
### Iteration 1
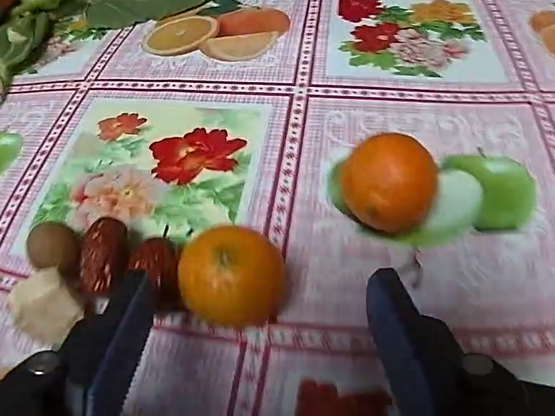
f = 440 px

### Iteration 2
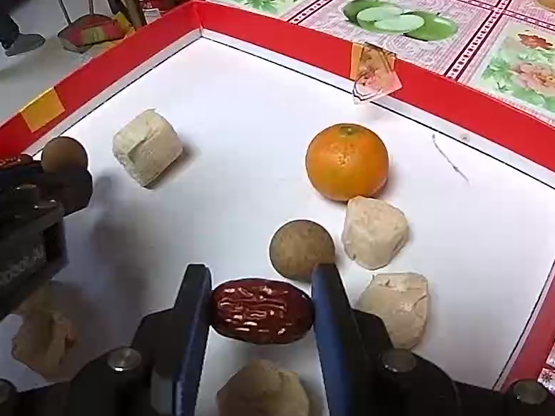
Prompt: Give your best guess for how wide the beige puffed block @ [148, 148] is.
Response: About 29mm

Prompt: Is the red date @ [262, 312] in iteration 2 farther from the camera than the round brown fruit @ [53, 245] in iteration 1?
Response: No

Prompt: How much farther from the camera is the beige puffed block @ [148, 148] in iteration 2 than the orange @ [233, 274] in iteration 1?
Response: 67mm

